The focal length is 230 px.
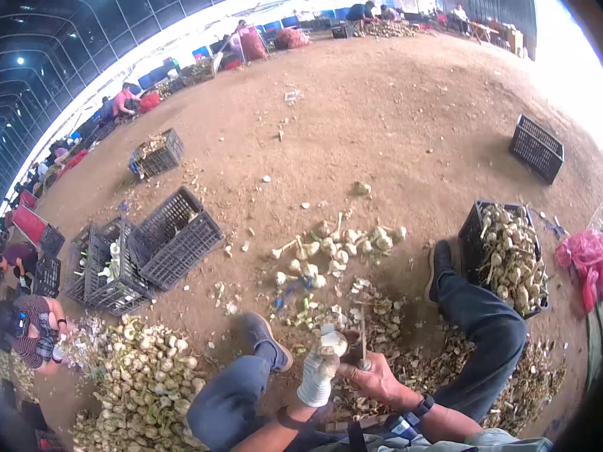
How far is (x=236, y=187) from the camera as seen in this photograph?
1349 mm

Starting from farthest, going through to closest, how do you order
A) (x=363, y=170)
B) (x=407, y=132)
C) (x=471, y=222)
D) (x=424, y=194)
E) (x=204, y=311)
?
(x=407, y=132) → (x=363, y=170) → (x=424, y=194) → (x=204, y=311) → (x=471, y=222)

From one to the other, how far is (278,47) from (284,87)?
2.535m

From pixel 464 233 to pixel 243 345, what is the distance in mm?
1012

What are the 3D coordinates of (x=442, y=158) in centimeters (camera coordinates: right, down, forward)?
(87.4, -40.0, 118.2)

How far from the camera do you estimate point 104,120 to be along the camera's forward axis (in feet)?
13.382

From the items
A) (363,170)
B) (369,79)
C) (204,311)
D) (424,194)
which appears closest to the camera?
(204,311)

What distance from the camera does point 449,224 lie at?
945 mm

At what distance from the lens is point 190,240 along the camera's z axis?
38.85 inches

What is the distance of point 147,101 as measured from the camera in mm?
3355

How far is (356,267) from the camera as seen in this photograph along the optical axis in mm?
916

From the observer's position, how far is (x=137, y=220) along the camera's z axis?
1375 millimetres

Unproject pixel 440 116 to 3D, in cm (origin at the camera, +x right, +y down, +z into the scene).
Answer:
(110.4, -82.7, 140.8)

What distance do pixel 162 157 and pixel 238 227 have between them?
3.424 ft

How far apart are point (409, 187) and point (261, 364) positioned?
1044 millimetres

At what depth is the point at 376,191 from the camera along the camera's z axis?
3.733 ft

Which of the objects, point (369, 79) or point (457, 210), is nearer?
point (457, 210)

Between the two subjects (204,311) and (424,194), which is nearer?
(204,311)

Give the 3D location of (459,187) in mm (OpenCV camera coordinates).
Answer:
(873, -200, 1042)

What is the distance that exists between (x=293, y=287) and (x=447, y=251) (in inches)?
25.11

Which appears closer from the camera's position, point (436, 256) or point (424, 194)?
point (436, 256)

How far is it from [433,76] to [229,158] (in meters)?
2.251

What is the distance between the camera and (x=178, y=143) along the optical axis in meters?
1.687
